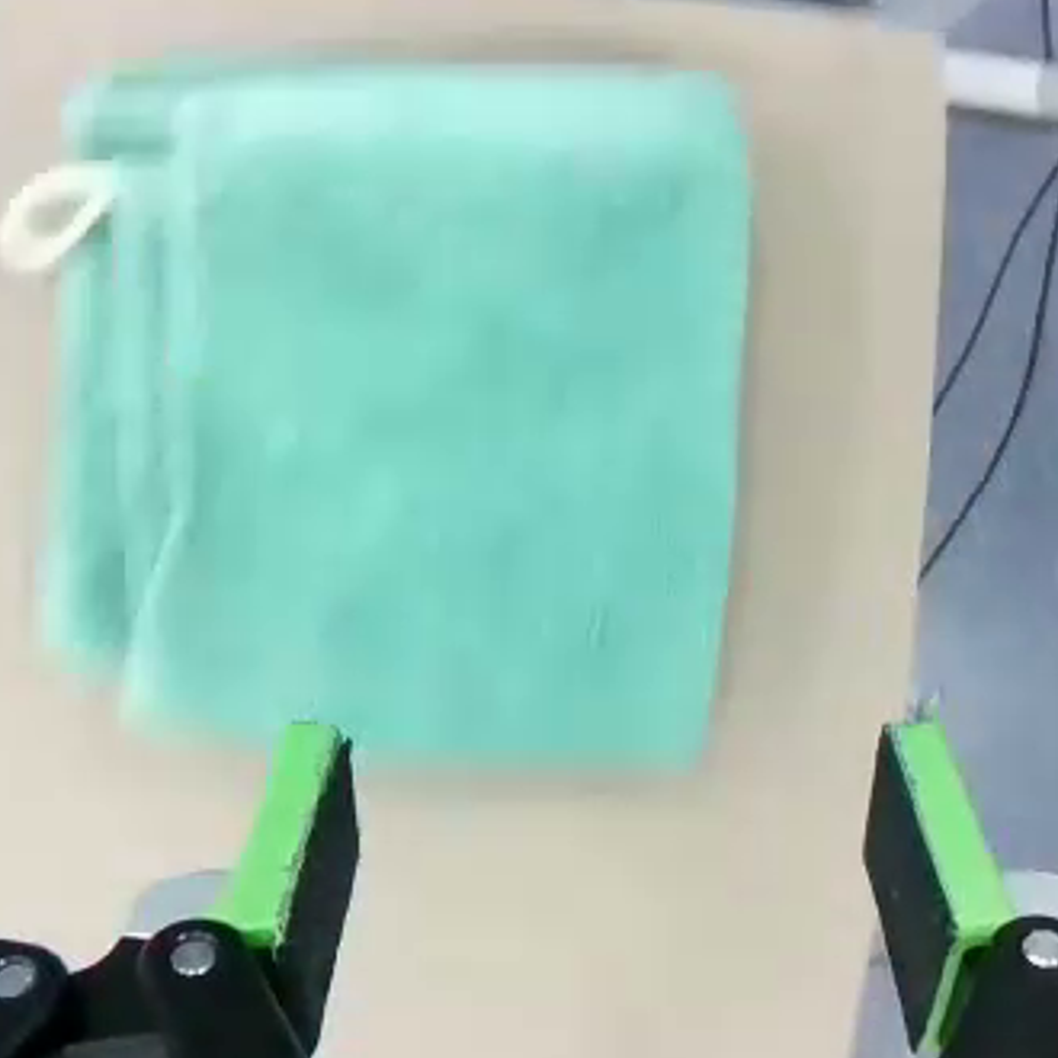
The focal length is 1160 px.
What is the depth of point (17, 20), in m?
0.293
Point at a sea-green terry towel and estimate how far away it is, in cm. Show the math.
Position in the image: (405, 322)
Opposite edges: (376, 758), (415, 70)
Size in the image = sqrt((415 - 376)^2 + (758 - 70)^2) = 689 px
True size: about 17.4 cm
Depth = focal length * true size / size in the image = 1160 * 17.4 / 689 = 29.3 cm
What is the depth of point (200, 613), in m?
0.272
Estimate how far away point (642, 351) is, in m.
0.284
